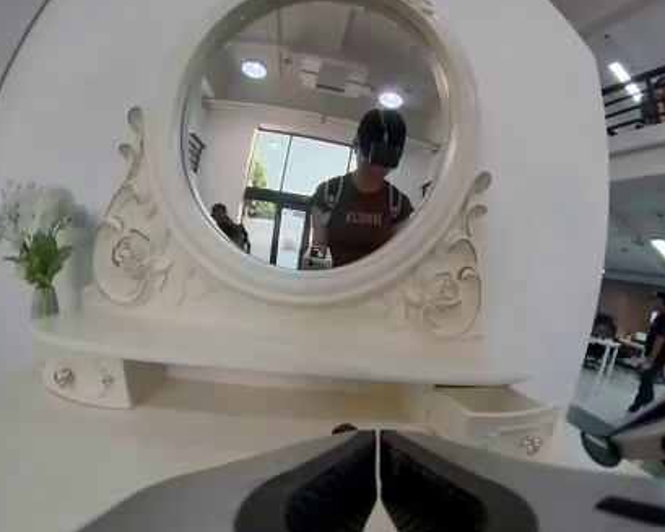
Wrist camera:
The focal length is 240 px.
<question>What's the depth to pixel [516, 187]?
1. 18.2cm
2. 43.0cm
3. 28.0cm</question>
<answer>2. 43.0cm</answer>
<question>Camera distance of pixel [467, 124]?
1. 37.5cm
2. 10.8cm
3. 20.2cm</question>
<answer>1. 37.5cm</answer>
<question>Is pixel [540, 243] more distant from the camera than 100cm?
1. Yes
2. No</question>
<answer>2. No</answer>
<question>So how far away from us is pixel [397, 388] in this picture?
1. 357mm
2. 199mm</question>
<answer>1. 357mm</answer>
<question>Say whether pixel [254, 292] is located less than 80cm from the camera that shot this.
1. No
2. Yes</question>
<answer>2. Yes</answer>
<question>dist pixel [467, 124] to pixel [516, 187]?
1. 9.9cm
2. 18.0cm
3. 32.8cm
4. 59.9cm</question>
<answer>2. 18.0cm</answer>
